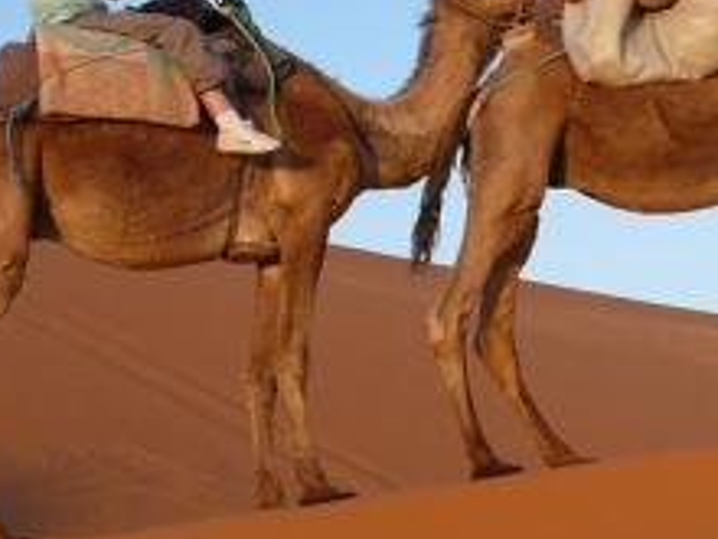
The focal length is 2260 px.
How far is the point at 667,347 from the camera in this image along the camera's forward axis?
3080cm

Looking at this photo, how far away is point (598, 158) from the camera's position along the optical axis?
434 inches

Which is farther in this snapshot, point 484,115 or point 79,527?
point 79,527

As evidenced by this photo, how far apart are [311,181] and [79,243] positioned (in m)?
1.19

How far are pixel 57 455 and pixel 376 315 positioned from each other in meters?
9.72

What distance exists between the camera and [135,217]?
10402mm

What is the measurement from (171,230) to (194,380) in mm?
9961

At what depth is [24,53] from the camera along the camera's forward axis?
409 inches

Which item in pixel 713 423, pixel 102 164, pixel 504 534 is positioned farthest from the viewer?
pixel 713 423

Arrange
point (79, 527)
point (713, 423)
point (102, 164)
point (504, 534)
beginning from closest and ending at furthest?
point (504, 534) → point (102, 164) → point (79, 527) → point (713, 423)

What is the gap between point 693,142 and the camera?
35.9 ft

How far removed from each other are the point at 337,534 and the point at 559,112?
3.46 metres

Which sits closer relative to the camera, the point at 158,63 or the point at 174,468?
the point at 158,63

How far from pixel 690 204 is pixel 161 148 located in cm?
260

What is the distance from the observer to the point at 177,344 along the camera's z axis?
21786 millimetres

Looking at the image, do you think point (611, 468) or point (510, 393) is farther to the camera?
point (510, 393)

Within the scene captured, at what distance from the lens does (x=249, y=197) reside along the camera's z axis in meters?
10.8

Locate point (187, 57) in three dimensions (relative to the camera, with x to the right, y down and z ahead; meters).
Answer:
(-0.79, -0.98, 10.38)

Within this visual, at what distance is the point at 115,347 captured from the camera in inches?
830

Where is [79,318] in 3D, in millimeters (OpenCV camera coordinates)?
(-2734, 484, 22072)

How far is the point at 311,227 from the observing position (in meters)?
10.8

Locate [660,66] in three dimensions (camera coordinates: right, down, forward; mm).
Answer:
(1415, -953, 10749)

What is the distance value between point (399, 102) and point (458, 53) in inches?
17.5
